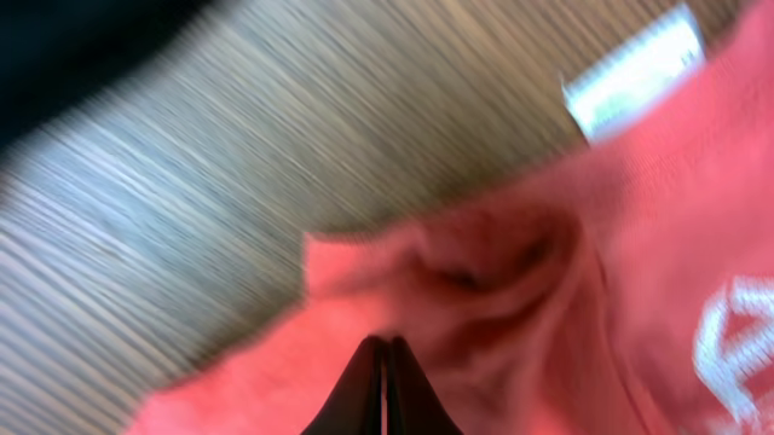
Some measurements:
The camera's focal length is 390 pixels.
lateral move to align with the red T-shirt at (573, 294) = Right by 2 inches
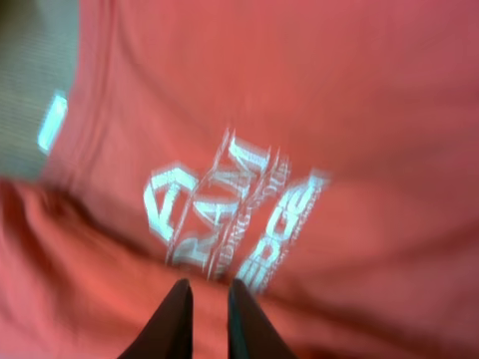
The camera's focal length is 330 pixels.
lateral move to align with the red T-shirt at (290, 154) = Right by 2 inches
